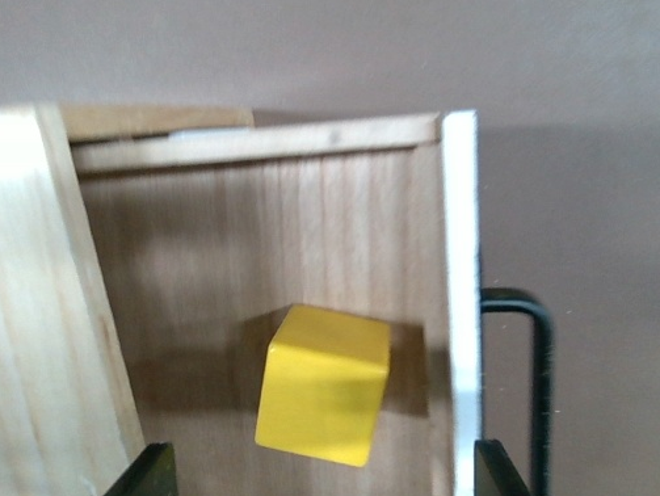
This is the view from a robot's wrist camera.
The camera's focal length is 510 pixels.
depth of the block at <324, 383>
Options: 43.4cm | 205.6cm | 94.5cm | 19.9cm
19.9cm
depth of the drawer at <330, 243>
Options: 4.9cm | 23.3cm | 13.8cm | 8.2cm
23.3cm
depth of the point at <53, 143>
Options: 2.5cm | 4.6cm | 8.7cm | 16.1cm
16.1cm
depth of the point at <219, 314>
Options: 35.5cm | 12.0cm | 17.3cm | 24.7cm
24.7cm
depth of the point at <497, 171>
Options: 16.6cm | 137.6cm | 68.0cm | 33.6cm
33.6cm
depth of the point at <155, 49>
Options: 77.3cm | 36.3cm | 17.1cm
36.3cm
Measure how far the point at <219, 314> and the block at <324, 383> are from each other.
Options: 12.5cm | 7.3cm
7.3cm
